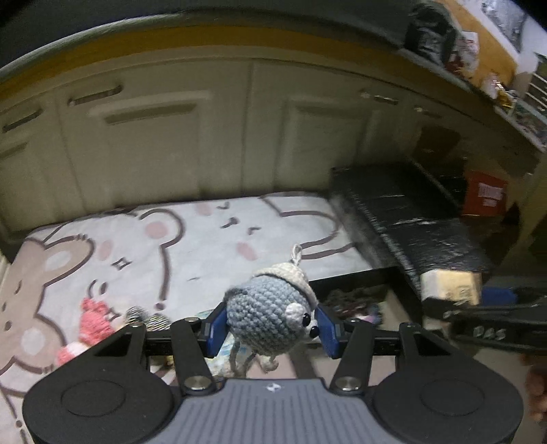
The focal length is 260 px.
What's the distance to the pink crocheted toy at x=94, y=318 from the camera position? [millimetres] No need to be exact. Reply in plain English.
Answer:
The pink crocheted toy at x=94, y=318 sits 262 mm from the camera.
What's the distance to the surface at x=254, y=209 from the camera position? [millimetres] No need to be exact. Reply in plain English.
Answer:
The surface at x=254, y=209 sits 510 mm from the camera.
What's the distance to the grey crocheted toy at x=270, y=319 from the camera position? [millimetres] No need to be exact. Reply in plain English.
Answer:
The grey crocheted toy at x=270, y=319 sits 125 mm from the camera.
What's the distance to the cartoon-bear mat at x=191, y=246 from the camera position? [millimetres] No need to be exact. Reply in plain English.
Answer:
The cartoon-bear mat at x=191, y=246 sits 427 mm from the camera.
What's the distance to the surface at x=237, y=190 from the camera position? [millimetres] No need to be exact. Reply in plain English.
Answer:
The surface at x=237, y=190 sits 537 mm from the camera.
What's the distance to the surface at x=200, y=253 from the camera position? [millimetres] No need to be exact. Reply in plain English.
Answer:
The surface at x=200, y=253 sits 418 mm from the camera.
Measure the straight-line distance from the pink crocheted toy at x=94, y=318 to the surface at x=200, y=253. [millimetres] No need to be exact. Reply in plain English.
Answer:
The surface at x=200, y=253 lies at a distance from the pink crocheted toy at x=94, y=318 of about 207 mm.
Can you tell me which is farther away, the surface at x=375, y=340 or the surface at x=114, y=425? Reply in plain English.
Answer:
In terms of distance to the camera, between the surface at x=375, y=340 and the surface at x=114, y=425 the larger belongs to the surface at x=375, y=340.
